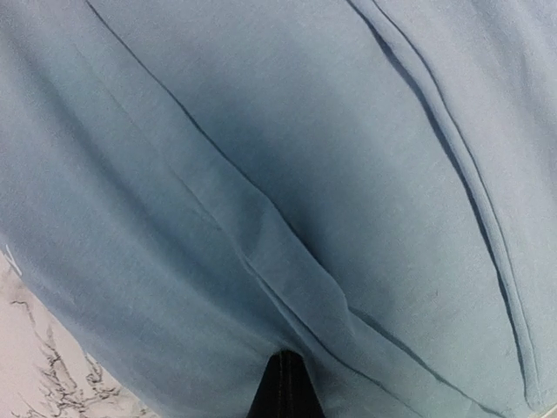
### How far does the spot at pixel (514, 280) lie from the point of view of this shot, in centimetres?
8.8 centimetres.

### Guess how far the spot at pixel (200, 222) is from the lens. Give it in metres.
0.085 metres.

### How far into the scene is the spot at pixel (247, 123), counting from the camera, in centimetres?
7.9 centimetres.

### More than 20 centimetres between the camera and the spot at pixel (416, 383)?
No.

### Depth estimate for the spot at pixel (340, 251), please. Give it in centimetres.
8.7 centimetres.

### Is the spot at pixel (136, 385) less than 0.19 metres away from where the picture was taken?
Yes.

